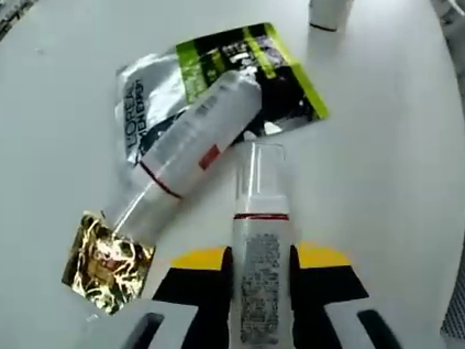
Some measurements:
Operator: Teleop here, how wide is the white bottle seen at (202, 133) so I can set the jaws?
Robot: around 1.2 in
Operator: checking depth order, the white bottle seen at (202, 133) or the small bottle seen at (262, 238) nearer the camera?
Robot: the small bottle
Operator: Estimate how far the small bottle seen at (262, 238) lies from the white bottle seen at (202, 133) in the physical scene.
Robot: around 2.5 in
